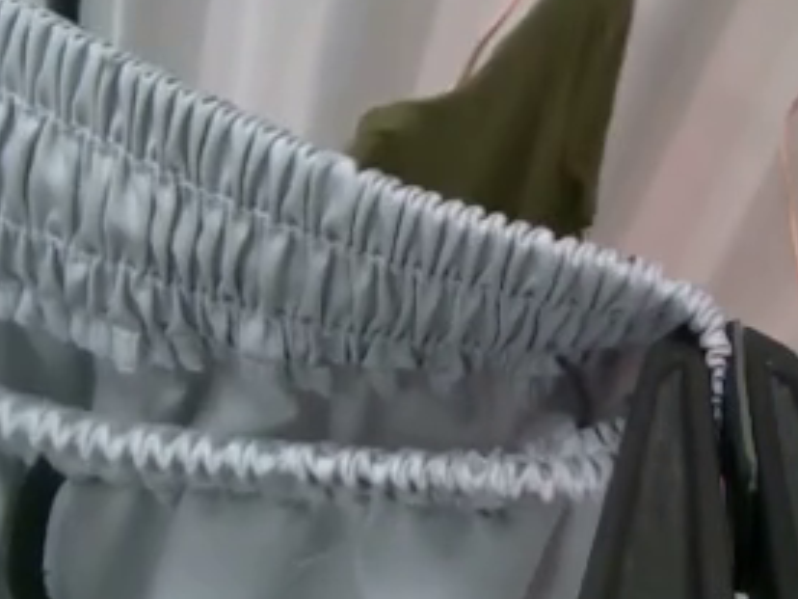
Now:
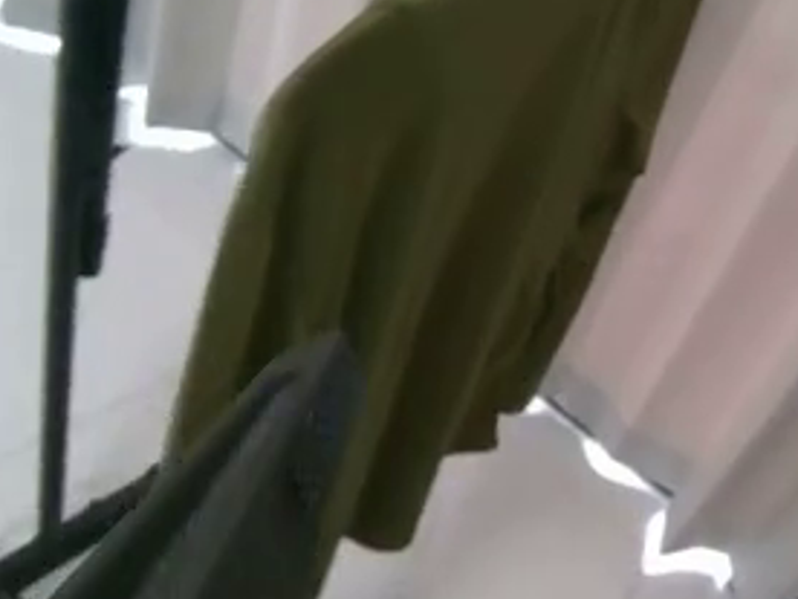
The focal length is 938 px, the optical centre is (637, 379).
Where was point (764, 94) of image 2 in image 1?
[718, 144]
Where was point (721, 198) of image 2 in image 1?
[682, 248]
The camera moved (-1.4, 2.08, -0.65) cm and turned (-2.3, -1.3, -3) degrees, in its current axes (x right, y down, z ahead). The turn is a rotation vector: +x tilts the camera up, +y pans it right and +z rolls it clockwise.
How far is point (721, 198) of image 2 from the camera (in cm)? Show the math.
Match in image 1: (682, 248)
Lens distortion: small
Without the rotation = (682, 248) rotated by (2.3, 1.3, 3) degrees = (712, 212)
Shift in y = 212 - 198 = 14 px
Pixels from centre = 212 - 379 = -167 px
Depth = (focal length × move down - pixels from centre × move ahead) / shift = (938 × 2.08 - (-167) × (-0.65)) / 14 = (1951.04 - 108.55) / 14 = 1842.49 / 14 = 131.6 cm
